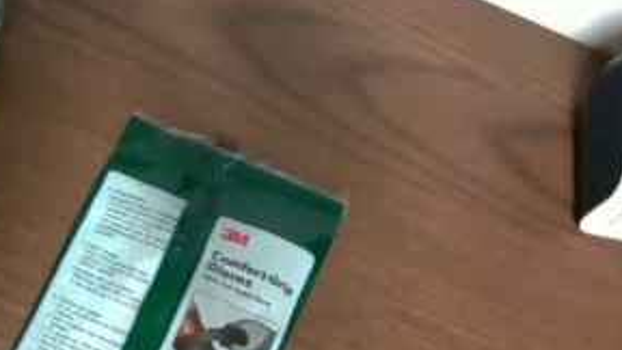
[request] Camera distance of point (x=225, y=59)?
[reply] 460 mm
[request] Camera distance of point (x=597, y=63)?
[reply] 551 mm
[request] Camera distance of point (x=217, y=329)?
[reply] 368 mm
[request] Camera distance of point (x=312, y=72)?
[reply] 475 mm
[request] Camera distance of point (x=262, y=279)?
[reply] 387 mm
